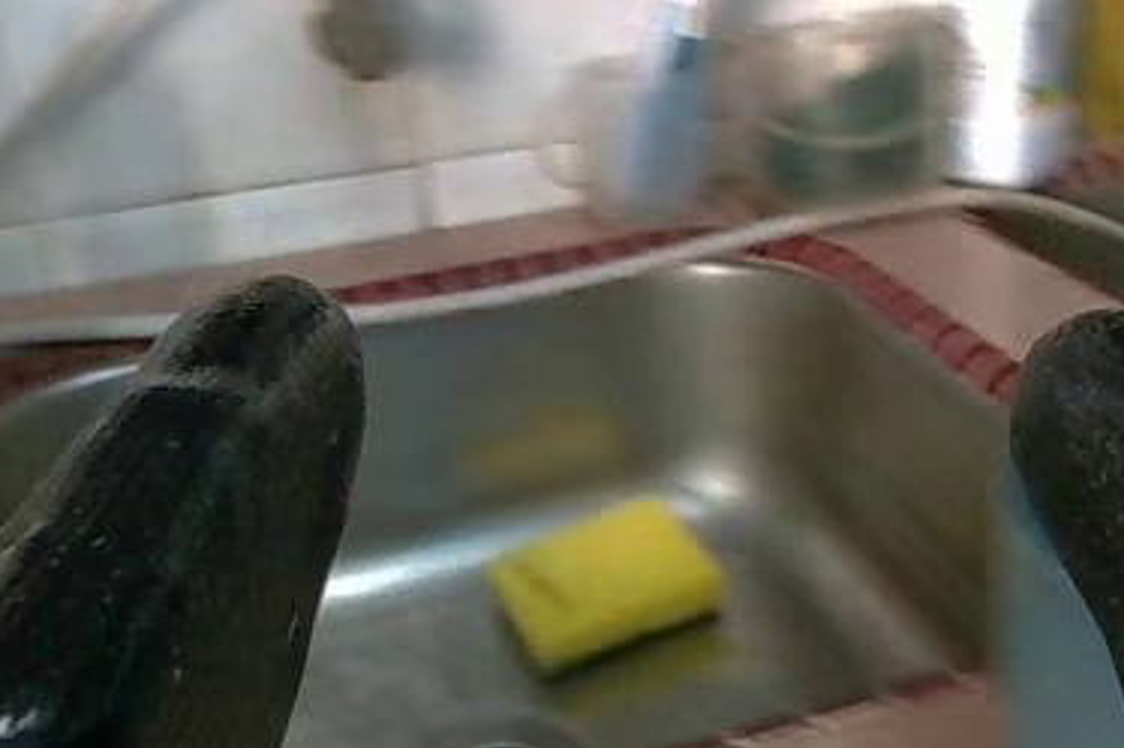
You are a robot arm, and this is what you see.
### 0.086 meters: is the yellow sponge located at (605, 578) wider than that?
No.

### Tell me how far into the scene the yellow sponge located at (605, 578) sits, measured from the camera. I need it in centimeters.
55.7

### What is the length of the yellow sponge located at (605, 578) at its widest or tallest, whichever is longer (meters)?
0.099

